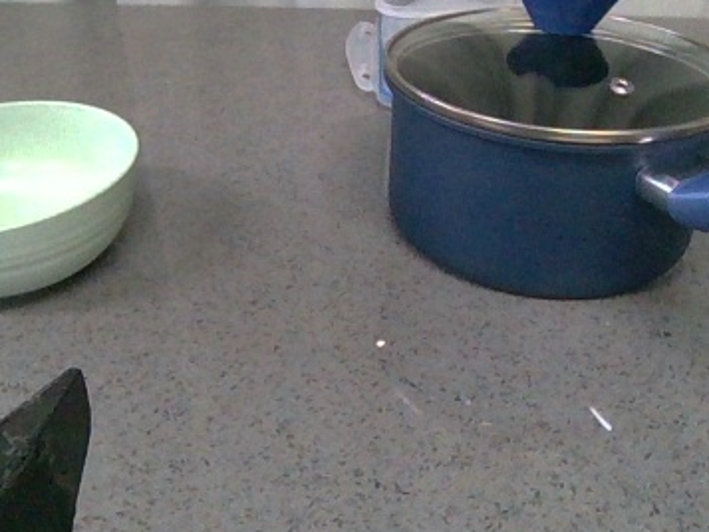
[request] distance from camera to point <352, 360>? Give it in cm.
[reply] 33.9
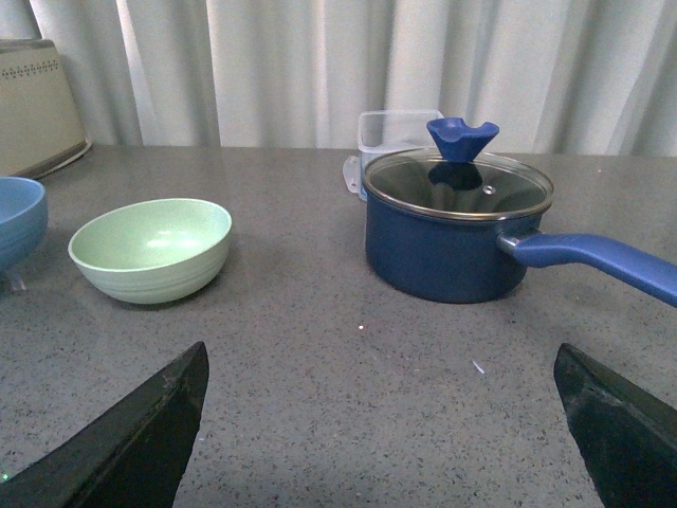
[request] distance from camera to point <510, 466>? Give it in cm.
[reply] 23.9
